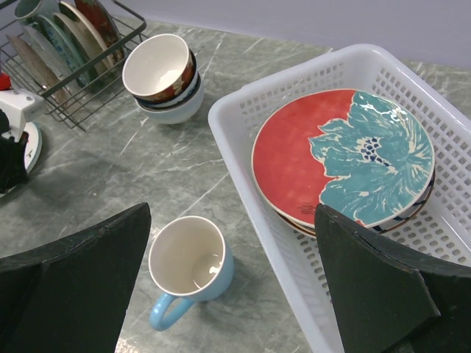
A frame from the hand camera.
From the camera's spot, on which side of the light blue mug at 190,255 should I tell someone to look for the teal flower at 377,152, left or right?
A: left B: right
B

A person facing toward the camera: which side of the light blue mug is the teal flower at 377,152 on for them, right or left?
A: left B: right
A

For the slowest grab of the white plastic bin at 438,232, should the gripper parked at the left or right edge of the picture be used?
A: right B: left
B

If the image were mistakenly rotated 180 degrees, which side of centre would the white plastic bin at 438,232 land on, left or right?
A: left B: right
A

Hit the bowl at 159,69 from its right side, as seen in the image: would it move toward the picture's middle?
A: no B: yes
A

